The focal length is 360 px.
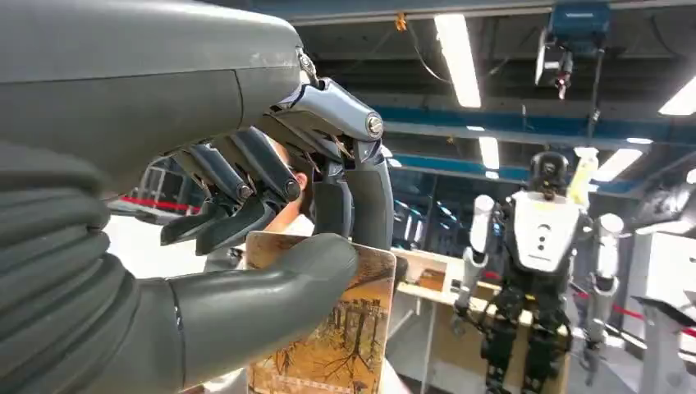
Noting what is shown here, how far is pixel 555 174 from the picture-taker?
182.1 cm

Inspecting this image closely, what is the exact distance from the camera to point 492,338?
1.807 metres

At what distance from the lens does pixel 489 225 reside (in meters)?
1.842

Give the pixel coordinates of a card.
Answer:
[332, 333]

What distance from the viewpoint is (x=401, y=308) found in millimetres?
2636

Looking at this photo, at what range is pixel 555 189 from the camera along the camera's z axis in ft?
5.931

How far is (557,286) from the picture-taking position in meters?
1.709

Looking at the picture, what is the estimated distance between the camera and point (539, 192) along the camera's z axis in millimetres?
1840
